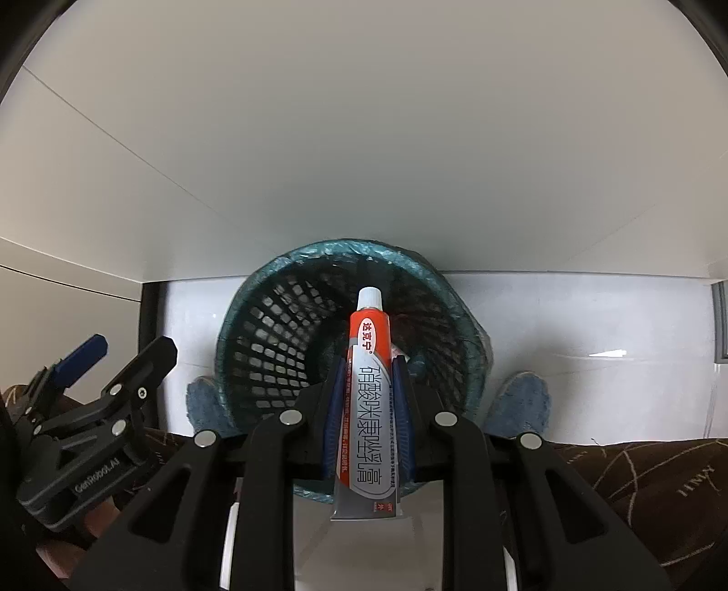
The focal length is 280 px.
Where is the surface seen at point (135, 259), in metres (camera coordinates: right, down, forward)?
(-0.371, -0.058, 0.322)

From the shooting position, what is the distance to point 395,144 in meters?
0.135

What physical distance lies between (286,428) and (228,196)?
0.602 ft

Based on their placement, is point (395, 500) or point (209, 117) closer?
point (395, 500)

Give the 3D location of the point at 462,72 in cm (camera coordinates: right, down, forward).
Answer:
(3.6, -9.0, 8.1)

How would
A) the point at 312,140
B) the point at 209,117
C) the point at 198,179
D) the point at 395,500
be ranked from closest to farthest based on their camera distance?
the point at 395,500
the point at 209,117
the point at 312,140
the point at 198,179

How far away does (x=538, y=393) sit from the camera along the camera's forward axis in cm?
41.6

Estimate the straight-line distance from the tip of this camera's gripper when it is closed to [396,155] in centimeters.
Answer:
11.9

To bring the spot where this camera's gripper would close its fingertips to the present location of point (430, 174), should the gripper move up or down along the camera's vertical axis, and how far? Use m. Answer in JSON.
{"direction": "up", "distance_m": 0.113}

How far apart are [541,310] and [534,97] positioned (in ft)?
1.587

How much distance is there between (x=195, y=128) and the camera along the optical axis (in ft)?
0.349

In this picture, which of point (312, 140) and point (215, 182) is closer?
point (312, 140)

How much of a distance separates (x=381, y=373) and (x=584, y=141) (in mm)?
163

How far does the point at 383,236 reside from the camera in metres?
0.270

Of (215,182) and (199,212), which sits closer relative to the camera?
(215,182)

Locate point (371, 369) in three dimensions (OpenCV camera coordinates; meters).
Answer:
(0.000, 0.030, 0.113)

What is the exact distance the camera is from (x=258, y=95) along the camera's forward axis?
0.094 meters

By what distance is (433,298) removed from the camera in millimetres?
267

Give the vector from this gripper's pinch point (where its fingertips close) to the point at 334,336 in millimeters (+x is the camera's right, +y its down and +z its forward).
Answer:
(-68, 37, 378)

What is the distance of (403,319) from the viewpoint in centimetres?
45.5

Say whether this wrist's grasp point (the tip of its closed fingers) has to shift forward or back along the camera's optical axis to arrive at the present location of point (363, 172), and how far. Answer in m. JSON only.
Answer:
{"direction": "forward", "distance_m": 0.034}

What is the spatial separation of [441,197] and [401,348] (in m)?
0.324

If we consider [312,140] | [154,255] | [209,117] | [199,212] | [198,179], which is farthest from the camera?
[154,255]

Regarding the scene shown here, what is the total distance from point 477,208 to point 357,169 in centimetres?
10.1

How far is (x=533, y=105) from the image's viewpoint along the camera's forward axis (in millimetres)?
90

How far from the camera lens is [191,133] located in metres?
0.110

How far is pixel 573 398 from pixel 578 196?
0.483m
